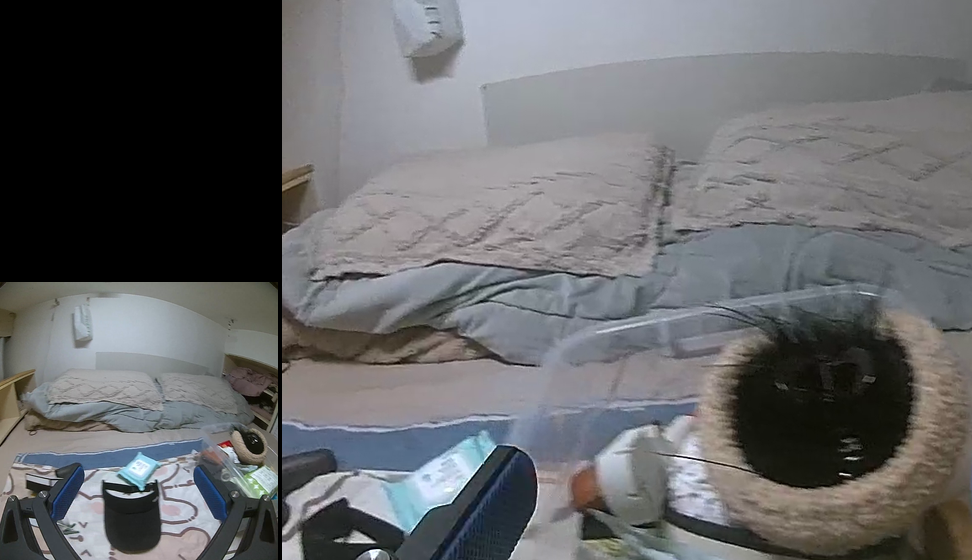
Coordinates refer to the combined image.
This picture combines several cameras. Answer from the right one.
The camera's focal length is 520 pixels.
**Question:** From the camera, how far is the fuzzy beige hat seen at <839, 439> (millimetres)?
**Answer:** 221 millimetres

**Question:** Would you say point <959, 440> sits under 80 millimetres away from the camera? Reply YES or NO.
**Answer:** NO

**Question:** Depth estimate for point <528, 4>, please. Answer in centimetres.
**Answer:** 106.0 centimetres

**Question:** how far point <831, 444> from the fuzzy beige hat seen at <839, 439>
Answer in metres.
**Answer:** 0.004 metres

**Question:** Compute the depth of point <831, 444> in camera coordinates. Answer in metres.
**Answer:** 0.222 metres

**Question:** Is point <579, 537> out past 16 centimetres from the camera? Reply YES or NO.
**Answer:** YES

